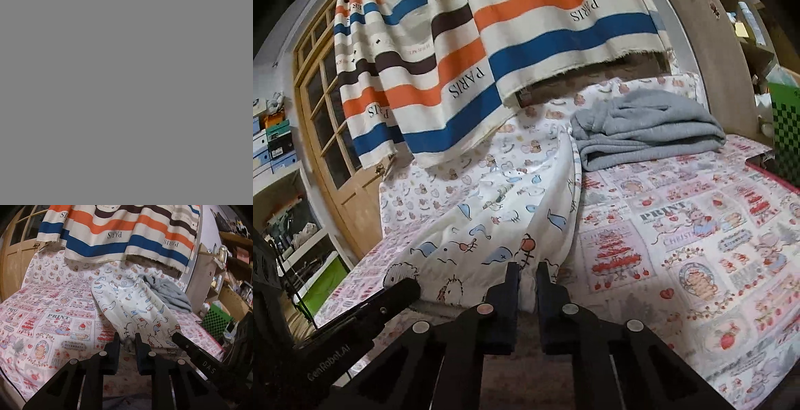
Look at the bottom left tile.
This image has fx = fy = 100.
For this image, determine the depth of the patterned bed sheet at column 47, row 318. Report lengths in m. 0.158
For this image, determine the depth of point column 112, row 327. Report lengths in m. 0.204
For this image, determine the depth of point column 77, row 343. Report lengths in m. 0.142
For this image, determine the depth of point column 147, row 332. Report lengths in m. 0.183
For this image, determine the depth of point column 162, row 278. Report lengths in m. 0.608
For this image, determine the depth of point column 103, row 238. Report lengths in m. 0.347
